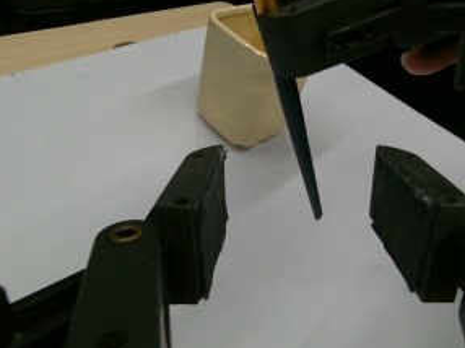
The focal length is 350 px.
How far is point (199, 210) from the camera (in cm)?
7.9
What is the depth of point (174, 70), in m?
0.418
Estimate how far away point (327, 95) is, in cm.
46.9
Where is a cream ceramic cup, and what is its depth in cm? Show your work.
Position in the image: (238, 104)
Opposite edges: (214, 12), (249, 146)
Size in pixels = √((249 - 214)² + (146 - 12)²) = 138 px
Real size ≈ 12.5 cm
Distance = focal length · real size / size in pixels = 350 · 12.5 / 138 = 31.7 cm
